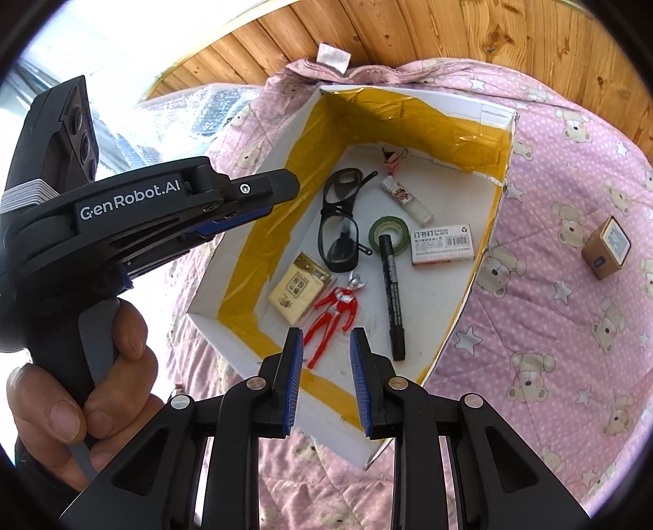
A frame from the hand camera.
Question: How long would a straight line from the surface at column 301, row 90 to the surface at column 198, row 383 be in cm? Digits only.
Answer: 57.0

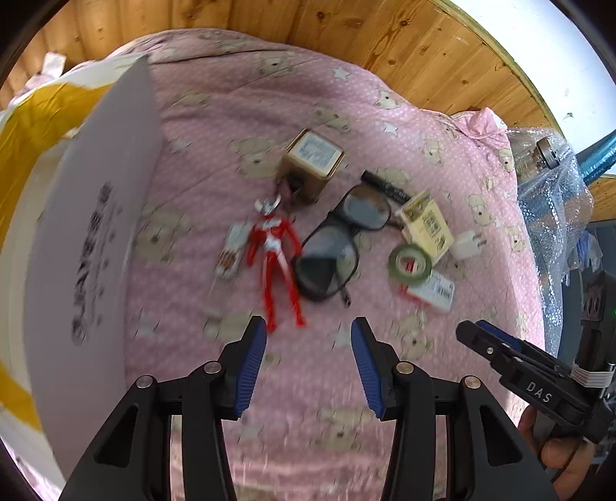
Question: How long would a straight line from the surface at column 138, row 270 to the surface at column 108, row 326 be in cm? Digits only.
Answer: 5.9

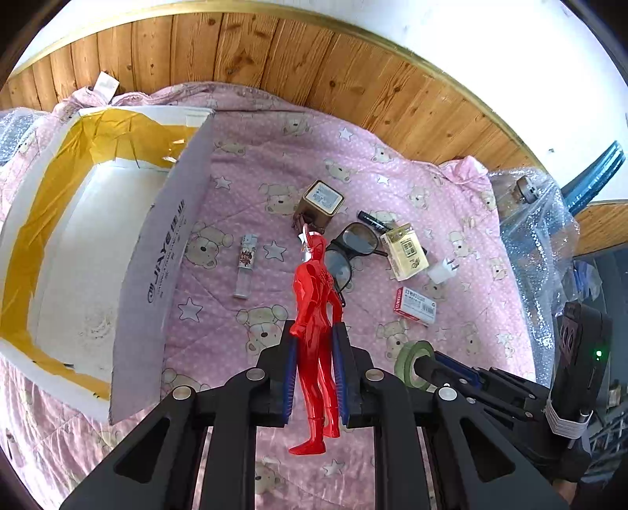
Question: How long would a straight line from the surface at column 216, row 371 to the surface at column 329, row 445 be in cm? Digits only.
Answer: 15.5

